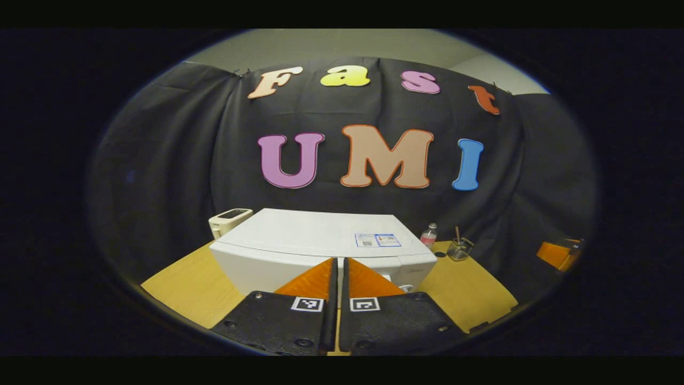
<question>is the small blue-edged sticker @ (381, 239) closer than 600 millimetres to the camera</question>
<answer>Yes.</answer>
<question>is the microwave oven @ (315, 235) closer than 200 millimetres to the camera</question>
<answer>No.</answer>
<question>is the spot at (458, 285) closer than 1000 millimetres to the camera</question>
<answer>Yes.</answer>
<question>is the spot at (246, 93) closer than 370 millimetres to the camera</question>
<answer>No.</answer>
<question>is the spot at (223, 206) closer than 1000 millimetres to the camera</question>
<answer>Yes.</answer>
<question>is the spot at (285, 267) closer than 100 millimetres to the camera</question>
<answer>No.</answer>
